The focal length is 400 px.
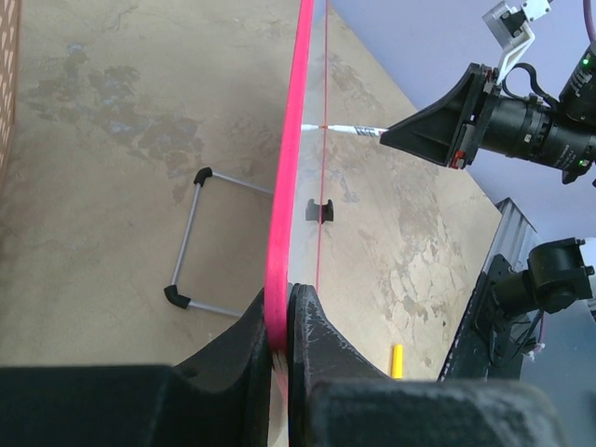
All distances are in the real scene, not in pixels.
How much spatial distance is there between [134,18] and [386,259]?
44.1cm

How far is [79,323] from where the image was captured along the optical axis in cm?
31.3

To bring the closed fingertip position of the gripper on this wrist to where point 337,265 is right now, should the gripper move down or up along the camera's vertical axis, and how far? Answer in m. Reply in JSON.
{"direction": "down", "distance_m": 0.026}

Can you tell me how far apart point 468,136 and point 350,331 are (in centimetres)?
24.8

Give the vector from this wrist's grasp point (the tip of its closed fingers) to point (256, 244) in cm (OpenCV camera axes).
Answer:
(-4.2, -0.3, 29.2)

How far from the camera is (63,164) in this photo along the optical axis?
1.187ft

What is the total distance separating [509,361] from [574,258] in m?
0.180

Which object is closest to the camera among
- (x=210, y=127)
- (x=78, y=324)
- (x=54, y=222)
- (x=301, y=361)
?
(x=301, y=361)

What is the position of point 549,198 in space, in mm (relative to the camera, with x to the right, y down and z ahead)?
(523, -51, 808)

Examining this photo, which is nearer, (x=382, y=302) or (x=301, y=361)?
(x=301, y=361)

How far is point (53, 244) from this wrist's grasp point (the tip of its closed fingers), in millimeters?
265

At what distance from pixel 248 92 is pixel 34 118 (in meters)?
0.260

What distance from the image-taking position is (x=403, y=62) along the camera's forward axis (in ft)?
2.728

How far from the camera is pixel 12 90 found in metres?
0.299

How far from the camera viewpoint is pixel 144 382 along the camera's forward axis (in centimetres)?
3.7

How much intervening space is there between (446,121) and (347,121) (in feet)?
0.848

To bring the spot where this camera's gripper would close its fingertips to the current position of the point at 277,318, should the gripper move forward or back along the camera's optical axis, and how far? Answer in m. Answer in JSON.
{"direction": "back", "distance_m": 0.044}

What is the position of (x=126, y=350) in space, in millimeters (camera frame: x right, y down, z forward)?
(-137, 102, 322)

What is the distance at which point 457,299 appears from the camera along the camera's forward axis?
0.601 meters

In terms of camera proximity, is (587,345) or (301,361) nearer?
(301,361)

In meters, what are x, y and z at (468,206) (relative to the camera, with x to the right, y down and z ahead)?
(0.327, -0.033, 0.752)

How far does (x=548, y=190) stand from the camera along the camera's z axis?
0.802m

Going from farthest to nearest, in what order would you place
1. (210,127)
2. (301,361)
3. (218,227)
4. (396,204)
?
(396,204), (210,127), (218,227), (301,361)

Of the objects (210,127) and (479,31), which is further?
(479,31)

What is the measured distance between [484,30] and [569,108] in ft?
1.489

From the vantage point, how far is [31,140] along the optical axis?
356 millimetres

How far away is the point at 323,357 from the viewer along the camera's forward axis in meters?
0.082
